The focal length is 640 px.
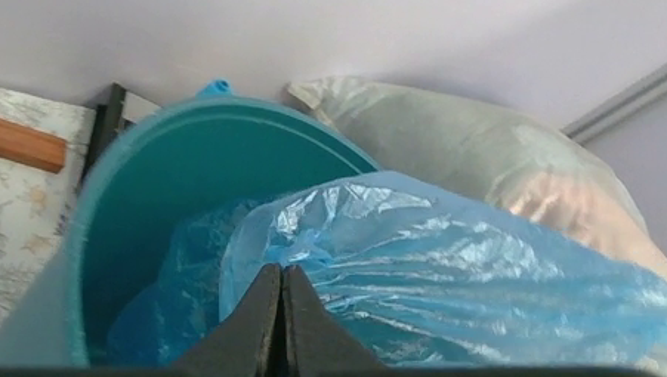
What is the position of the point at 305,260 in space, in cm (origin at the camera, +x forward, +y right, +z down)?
(16.3, -0.7, 1.9)

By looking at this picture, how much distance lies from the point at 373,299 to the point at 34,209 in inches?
17.16

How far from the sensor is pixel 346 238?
0.173m

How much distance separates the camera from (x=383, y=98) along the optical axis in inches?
26.51

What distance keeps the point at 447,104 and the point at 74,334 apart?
528 millimetres

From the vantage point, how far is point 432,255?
0.588 ft

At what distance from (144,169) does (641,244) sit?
0.483 metres

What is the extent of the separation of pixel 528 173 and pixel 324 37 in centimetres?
23.7

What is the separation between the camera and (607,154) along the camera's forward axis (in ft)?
3.113

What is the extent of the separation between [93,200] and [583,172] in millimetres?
529

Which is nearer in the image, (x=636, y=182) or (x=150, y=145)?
(x=150, y=145)

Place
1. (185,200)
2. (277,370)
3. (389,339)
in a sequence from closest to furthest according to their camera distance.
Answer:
(277,370) → (389,339) → (185,200)

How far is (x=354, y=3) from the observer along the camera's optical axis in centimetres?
59.7

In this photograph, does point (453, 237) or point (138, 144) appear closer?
point (453, 237)

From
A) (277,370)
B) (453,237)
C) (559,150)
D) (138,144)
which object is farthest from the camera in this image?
(559,150)

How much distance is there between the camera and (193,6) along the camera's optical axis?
0.541 m

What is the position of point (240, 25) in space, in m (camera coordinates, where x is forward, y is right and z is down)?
(0.578, -0.086, -0.149)

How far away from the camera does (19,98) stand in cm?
55.9

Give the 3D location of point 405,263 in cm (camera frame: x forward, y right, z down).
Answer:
(17.5, 1.9, 2.0)

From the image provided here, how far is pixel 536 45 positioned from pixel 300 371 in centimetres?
73.2

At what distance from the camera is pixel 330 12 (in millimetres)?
598

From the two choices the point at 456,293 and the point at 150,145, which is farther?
the point at 150,145

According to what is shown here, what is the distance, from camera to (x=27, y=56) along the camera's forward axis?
534 millimetres
